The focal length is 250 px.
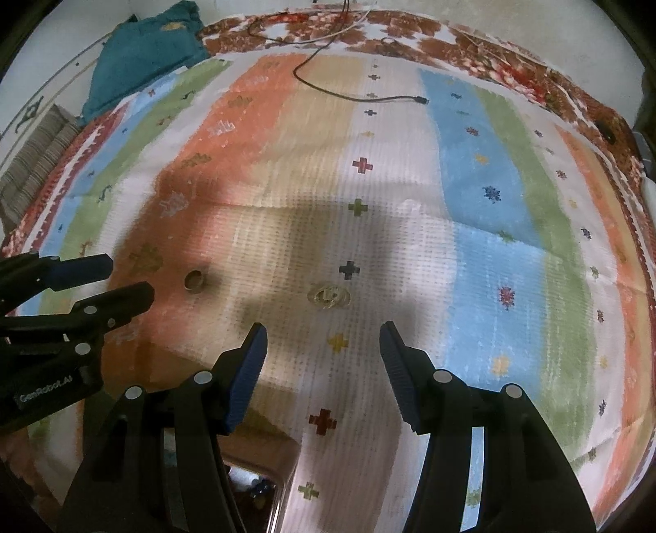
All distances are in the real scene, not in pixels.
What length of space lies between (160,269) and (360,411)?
0.204 m

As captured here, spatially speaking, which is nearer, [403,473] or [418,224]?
[403,473]

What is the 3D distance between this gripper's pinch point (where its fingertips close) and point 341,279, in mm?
69

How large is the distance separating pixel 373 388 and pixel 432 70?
54.7 cm

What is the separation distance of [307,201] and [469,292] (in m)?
0.158

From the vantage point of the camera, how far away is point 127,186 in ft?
0.772

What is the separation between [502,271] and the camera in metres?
0.183

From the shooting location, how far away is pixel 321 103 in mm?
289

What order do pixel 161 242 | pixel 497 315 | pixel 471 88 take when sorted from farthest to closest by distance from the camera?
pixel 471 88, pixel 161 242, pixel 497 315

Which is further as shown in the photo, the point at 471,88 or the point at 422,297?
the point at 471,88

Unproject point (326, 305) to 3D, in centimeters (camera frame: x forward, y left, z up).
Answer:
(18.4, 0.0, -2.7)

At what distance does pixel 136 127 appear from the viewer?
308mm

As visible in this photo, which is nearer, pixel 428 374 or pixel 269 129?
pixel 428 374

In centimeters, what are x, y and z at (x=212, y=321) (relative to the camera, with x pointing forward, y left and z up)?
(18.0, 8.9, -4.1)

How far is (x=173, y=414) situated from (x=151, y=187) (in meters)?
0.274

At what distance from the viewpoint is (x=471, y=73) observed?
0.371 m

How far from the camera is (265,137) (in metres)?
0.262

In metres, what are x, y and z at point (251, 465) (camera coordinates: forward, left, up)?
(0.086, 0.035, -0.092)

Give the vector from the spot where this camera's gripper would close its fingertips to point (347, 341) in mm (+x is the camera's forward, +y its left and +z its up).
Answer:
(43, -13, -15)

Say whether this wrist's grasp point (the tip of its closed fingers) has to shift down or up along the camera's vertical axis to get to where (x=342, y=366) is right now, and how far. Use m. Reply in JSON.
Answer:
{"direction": "down", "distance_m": 0.031}

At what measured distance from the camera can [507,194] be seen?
8.69 inches

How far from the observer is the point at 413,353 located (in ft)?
0.302

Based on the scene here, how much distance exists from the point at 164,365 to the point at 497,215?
0.333 meters

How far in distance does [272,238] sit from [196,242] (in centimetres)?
7.3

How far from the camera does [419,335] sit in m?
0.170

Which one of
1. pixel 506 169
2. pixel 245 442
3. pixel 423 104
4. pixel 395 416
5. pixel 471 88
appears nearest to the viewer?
pixel 245 442

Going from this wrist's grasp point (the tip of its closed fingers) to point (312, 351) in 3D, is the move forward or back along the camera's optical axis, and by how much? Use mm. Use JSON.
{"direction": "forward", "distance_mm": 41}
